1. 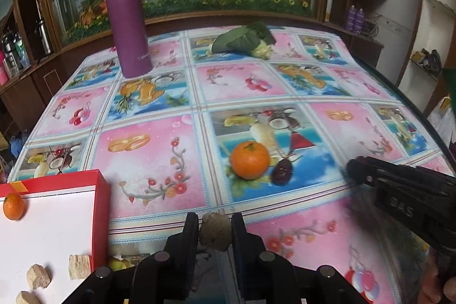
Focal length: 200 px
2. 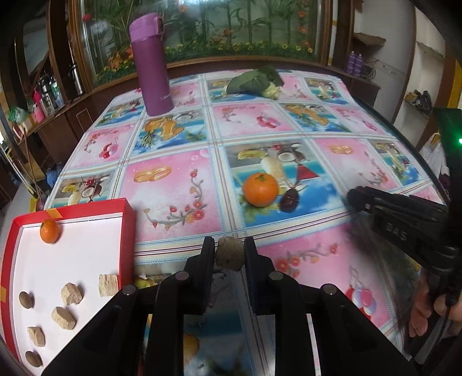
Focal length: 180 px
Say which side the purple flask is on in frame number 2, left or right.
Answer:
Left
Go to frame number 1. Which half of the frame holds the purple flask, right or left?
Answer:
Left
